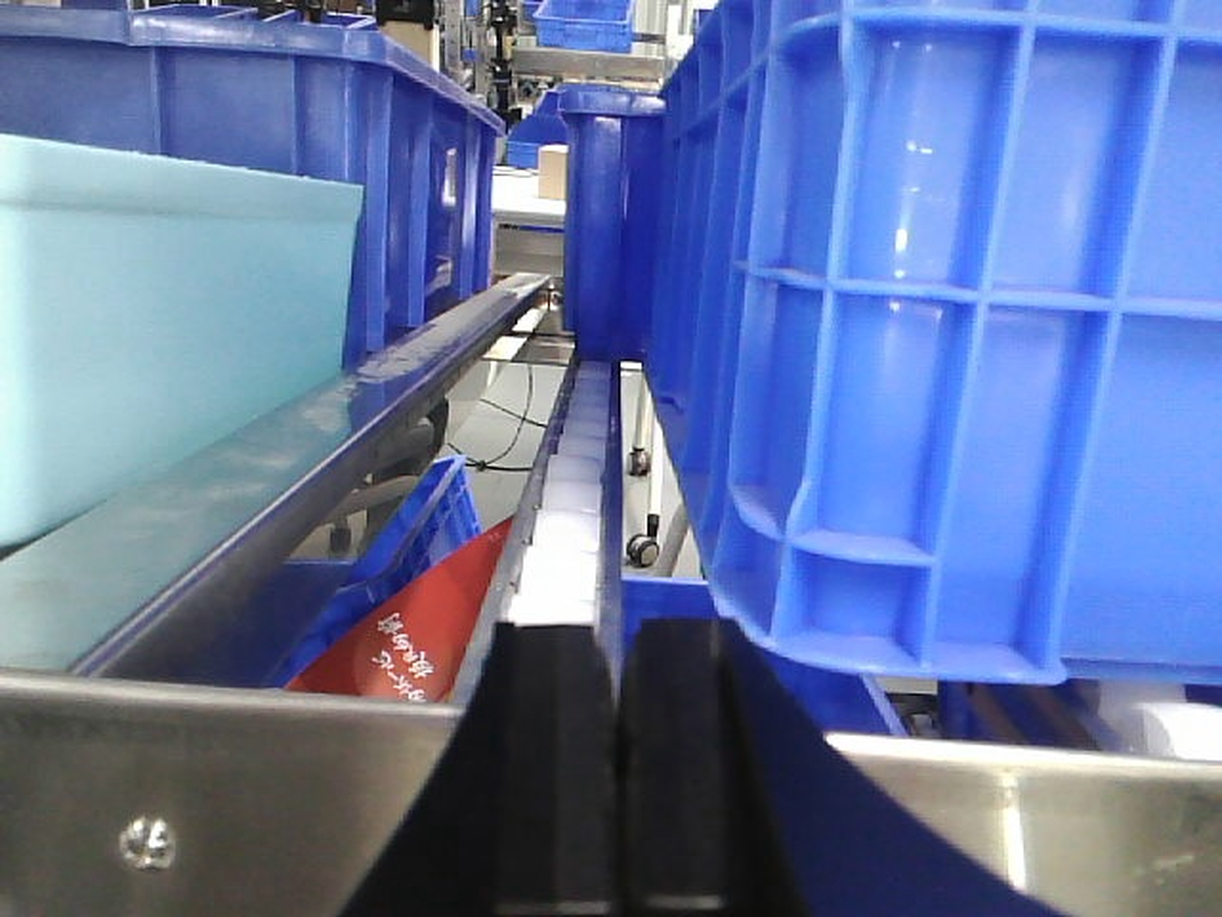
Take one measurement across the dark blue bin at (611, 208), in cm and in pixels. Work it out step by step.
Real size ≈ 17.1 cm
Edge pixels: (611, 90), (611, 360)
Size in pixels = 360 - 90 = 270 px
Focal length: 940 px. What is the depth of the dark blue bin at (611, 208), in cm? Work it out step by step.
Distance = focal length × real size / size in pixels = 940 × 17.1 / 270 = 59.5 cm
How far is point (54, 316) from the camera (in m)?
0.247
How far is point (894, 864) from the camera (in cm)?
6.8
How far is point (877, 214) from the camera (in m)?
0.190
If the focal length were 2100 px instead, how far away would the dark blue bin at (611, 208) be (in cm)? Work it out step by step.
Distance = focal length × real size / size in pixels = 2100 × 17.1 / 270 = 133.0 cm
